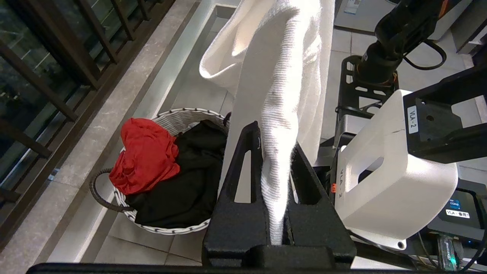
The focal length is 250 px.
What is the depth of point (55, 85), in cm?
70.6
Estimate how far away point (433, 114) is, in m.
0.29
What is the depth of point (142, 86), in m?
0.84
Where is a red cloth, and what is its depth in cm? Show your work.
Position in the image: (146, 166)
Edge pixels: (139, 192), (157, 124)
Size in the image = sqrt((157 - 139)**2 + (192 - 124)**2) = 70 px
Actual size ~ 18.0 cm
Distance = focal length * actual size / size in the image = 250 * 18.0 / 70 = 64.3 cm
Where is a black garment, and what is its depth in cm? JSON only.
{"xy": [176, 206], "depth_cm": 60.8}
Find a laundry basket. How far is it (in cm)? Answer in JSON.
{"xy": [175, 119], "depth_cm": 72.5}
